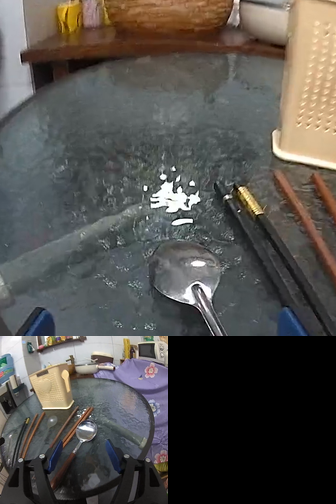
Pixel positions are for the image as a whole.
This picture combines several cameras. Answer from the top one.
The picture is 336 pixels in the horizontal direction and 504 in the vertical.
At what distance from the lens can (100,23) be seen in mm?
1056

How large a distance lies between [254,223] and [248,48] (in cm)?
68.2

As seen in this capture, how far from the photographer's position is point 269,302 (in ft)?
0.54

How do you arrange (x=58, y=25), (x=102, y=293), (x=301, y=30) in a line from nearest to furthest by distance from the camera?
(x=102, y=293), (x=301, y=30), (x=58, y=25)

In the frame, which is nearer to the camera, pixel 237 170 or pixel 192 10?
pixel 237 170

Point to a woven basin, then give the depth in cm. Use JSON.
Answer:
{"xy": [168, 8], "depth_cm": 77.4}

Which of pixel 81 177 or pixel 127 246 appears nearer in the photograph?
pixel 127 246

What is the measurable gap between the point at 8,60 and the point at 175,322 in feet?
3.13

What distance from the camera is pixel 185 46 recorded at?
0.79 meters

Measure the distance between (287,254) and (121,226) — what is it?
0.11 meters

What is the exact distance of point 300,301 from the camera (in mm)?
163

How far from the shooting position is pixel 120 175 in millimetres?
271

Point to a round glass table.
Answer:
(89, 161)

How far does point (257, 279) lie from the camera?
0.584 feet

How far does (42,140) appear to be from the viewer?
328mm

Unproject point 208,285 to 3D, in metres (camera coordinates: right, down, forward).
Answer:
(0.021, 0.061, 0.159)

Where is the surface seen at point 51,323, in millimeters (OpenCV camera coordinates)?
(-43, 55, 102)

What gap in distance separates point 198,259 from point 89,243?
76mm

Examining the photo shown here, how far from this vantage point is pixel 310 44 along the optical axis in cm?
23.3
